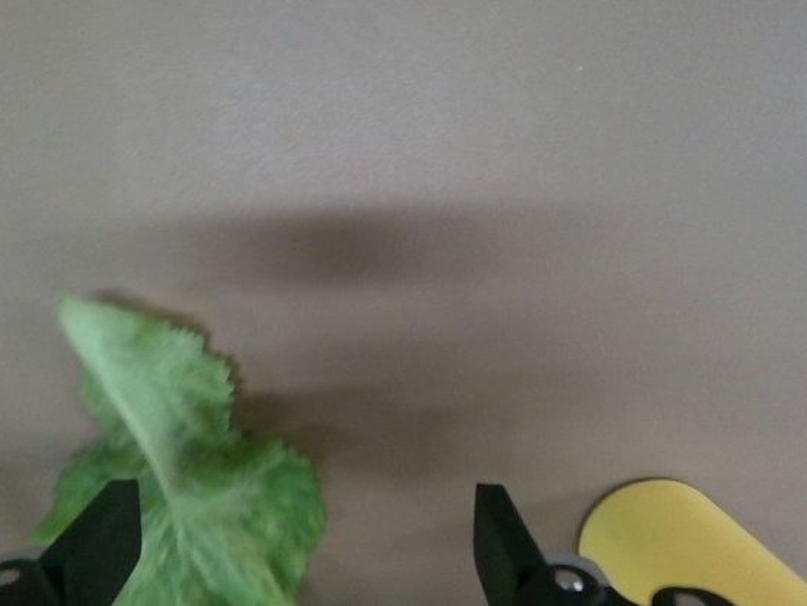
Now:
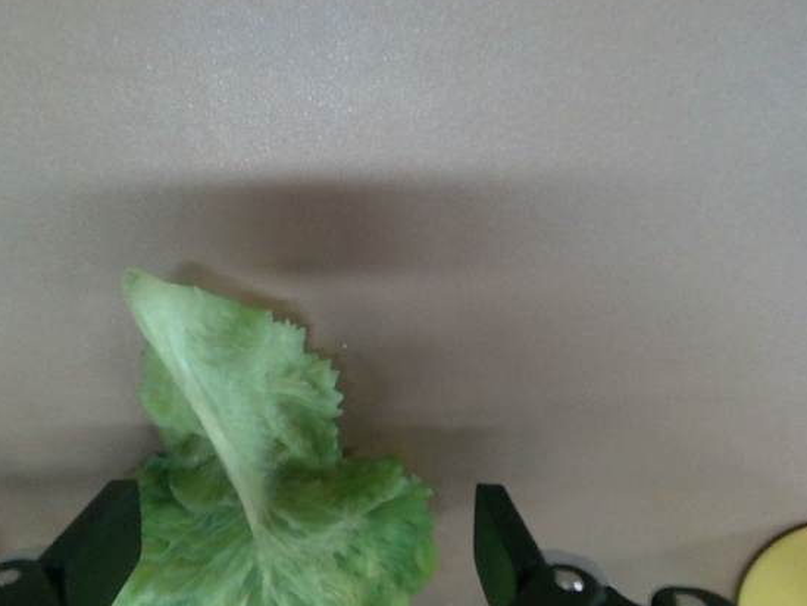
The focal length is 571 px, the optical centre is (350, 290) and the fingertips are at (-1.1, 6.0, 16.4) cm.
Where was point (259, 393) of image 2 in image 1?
[164, 386]
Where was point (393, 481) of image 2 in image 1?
[274, 452]
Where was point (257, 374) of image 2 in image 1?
[162, 371]
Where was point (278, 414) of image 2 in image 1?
[182, 402]
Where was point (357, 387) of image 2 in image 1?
[250, 380]
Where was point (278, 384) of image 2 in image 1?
[180, 379]
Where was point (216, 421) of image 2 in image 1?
[129, 407]
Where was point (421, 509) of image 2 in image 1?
[308, 479]
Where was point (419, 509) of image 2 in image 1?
[307, 479]
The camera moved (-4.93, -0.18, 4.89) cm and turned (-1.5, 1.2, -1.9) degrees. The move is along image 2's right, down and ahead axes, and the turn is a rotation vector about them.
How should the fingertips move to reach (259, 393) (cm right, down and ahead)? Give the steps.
In image 1: (164, 386)
Lens distortion: small
Corrected for the turn = (164, 386) rotated by (1.5, -1.2, 1.9) degrees = (149, 365)
Shift in x = 149 - 259 = -110 px
Pixels from centre = 149 - 350 = -201 px
Depth = (focal length * move right - pixels from centre * move ahead) / shift = (571 * (-4.93) - (-201) * 4.89) / (-110) = (-2815.03 - (-982.89)) / (-110) = -1832.14 / (-110) = 16.7 cm
Right of the camera = (x - centre x) * depth / focal length = (259 - 350) * 16.7 / 571 = -2.7 cm
Down from the camera = (y - centre y) * depth / focal length = (393 - 290) * 16.7 / 571 = 3.0 cm
Offset = (right, down, depth) - fingertips = (-2.7, 3.0, 16.7) - (-1.1, 6.0, 16.4) = (-1.6, -3.0, 0.3) cm
Between the fingers? no
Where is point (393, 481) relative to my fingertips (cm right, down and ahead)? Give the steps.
In image 1: (274, 452)
Lens distortion: small
Corrected for the turn = (274, 452) rotated by (1.5, -1.2, 1.9) degrees = (257, 434)
Shift in x = 257 - 393 = -136 px
Pixels from centre = 257 - 350 = -93 px
Depth = (focal length * move right - pixels from centre * move ahead) / shift = (571 * (-4.93) - (-93) * 4.89) / (-136) = (-2815.03 - (-454.77)) / (-136) = -2360.26 / (-136) = 17.4 cm
Right of the camera = (x - centre x) * depth / focal length = (393 - 350) * 17.4 / 571 = 1.3 cm
Down from the camera = (y - centre y) * depth / focal length = (481 - 290) * 17.4 / 571 = 5.8 cm
Offset = (right, down, depth) - fingertips = (1.3, 5.8, 17.4) - (-1.1, 6.0, 16.4) = (2.4, -0.2, 1.0) cm
Between the fingers? maybe
